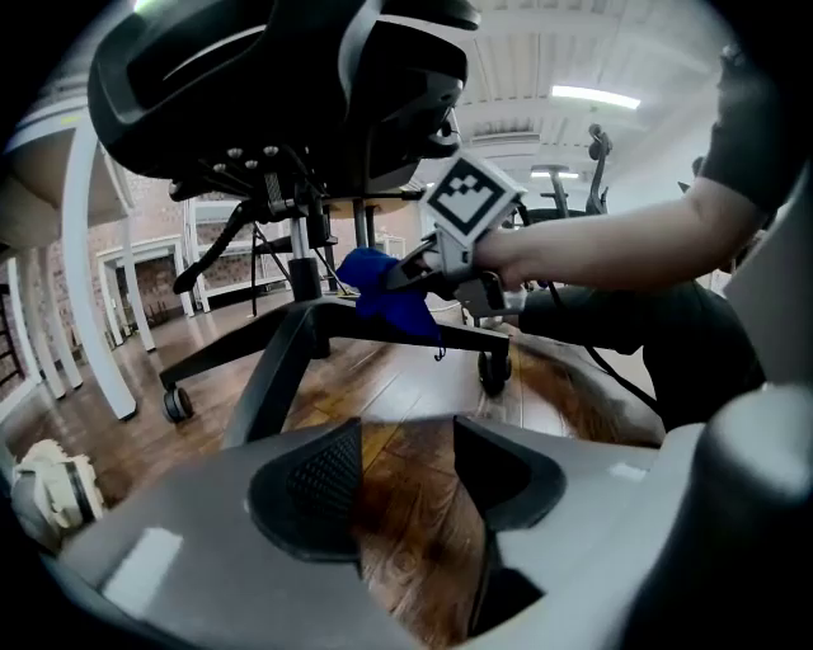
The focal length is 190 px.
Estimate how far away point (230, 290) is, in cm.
157.3
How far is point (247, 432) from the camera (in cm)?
10.7
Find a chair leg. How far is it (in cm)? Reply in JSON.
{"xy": [258, 417], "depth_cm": 12.2}
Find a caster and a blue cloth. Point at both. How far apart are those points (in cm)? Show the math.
Caster: pixel (496, 368), depth ~ 30.3 cm
Blue cloth: pixel (362, 269), depth ~ 23.5 cm
Offset across the image ~ 25.2 cm
Depth offset = 30.3 - 23.5 = 6.8 cm
Distance = sqrt(offset across the image**2 + depth offset**2) = sqrt(25.2**2 + 6.8**2) = 26.1 cm
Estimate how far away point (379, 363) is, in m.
0.429
